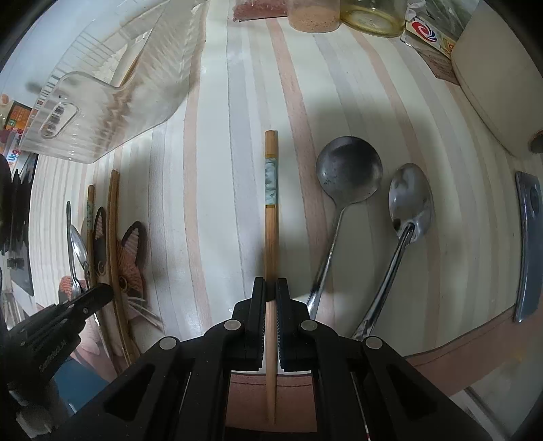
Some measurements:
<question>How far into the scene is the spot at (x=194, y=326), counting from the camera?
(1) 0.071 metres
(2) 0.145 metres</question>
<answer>2</answer>
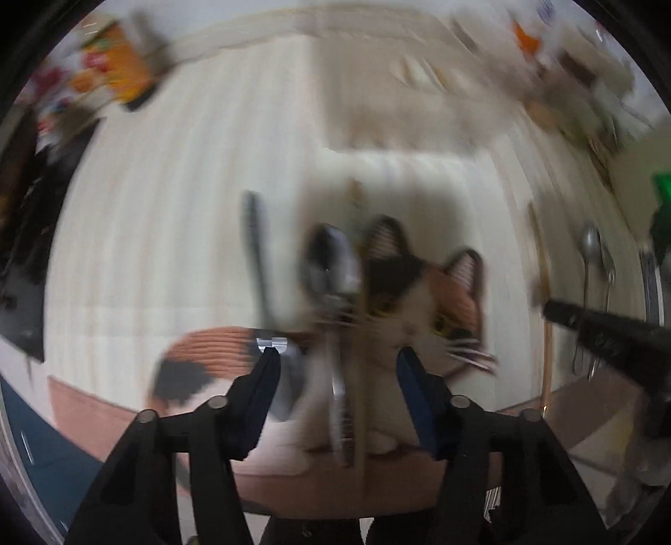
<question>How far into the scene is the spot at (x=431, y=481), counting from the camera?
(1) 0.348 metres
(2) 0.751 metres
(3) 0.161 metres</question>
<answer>3</answer>
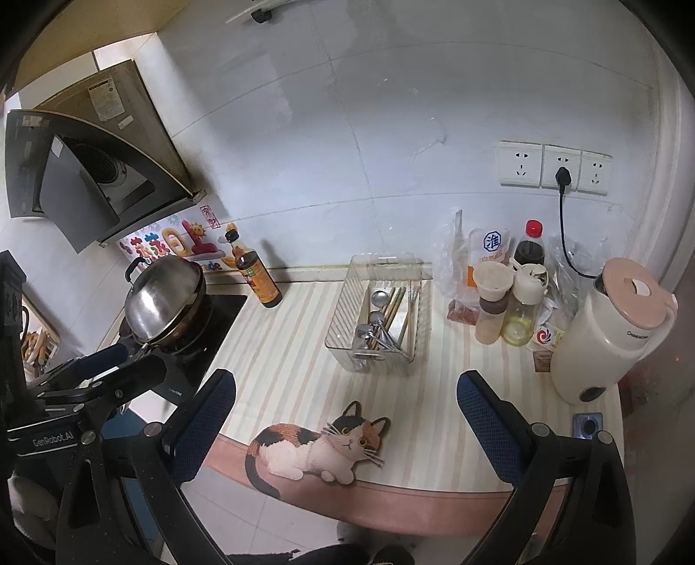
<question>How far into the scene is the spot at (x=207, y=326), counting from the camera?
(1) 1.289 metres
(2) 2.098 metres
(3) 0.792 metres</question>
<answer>3</answer>
